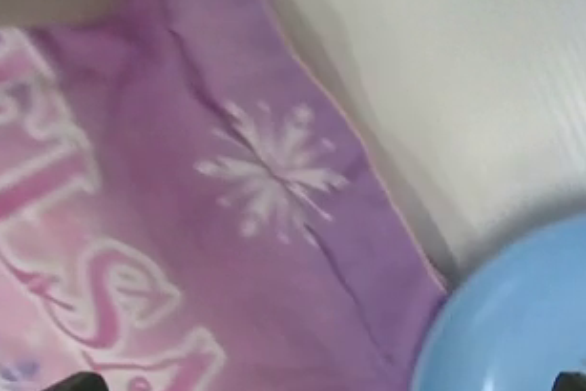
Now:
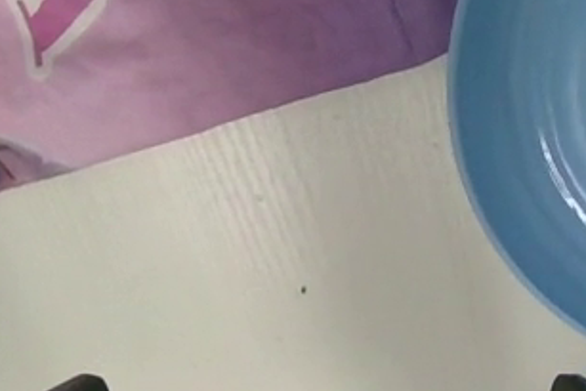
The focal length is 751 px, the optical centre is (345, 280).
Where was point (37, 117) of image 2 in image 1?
out of view
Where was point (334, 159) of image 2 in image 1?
out of view
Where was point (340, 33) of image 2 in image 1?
out of view
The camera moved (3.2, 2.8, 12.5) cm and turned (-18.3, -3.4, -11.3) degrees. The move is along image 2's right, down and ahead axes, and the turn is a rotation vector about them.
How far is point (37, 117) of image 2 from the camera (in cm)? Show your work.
Match in image 1: out of view, so can't triangulate
Depth ~ 30.8 cm
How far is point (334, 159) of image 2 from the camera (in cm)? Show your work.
Match in image 1: out of view, so can't triangulate
Depth ~ 28.4 cm
